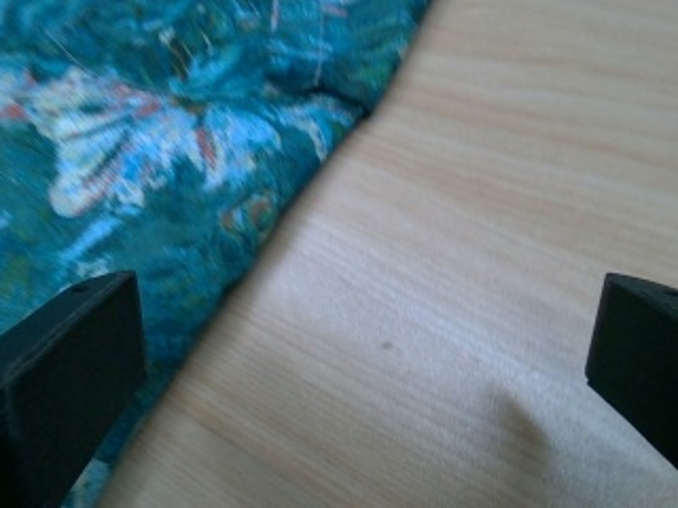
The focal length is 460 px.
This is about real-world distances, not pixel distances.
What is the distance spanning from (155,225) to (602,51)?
183mm

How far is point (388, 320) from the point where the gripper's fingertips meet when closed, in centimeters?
1.8

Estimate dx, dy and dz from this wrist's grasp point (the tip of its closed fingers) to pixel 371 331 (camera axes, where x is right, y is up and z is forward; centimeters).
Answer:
(0.4, -1.4, 0.9)

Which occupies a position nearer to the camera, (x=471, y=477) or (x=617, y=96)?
(x=471, y=477)

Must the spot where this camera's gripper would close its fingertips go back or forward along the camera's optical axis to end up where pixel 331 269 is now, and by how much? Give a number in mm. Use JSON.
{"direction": "forward", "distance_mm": 19}

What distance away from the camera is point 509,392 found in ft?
0.37

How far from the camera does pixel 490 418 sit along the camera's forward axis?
11.0 cm

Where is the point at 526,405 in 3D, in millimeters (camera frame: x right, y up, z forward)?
(45, -36, 112)

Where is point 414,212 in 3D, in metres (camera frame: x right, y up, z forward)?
(0.023, 0.013, 0.143)

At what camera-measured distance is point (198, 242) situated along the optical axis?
12.4 centimetres

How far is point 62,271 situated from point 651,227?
17.0cm

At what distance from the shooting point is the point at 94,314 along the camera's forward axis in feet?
0.23

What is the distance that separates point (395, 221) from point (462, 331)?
3.9cm

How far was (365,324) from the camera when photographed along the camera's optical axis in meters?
0.12

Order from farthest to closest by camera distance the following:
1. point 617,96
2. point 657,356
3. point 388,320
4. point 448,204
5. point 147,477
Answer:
1. point 617,96
2. point 448,204
3. point 388,320
4. point 147,477
5. point 657,356

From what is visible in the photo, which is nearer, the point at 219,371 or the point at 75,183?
the point at 219,371

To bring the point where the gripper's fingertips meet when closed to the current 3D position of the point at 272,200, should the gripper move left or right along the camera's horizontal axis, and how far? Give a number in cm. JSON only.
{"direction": "left", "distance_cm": 2.5}

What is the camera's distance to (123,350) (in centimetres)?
7.7

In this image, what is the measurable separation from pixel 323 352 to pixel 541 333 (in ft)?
0.19

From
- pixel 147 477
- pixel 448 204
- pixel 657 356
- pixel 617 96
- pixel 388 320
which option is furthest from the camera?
pixel 617 96

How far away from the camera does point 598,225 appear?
0.14 m

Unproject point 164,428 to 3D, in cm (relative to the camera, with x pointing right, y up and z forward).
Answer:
(-4.2, -4.2, 10.8)

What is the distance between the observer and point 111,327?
74 mm

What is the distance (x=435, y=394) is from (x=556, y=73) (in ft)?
0.45

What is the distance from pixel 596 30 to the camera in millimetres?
194

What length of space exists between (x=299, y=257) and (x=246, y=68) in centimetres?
8.4

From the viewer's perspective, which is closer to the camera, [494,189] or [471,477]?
[471,477]
